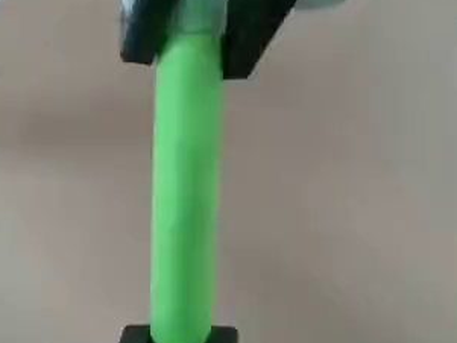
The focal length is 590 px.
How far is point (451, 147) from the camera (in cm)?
47.5
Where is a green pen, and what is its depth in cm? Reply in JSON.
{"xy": [189, 190], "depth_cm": 12.2}
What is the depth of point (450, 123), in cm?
48.0
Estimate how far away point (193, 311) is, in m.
0.132
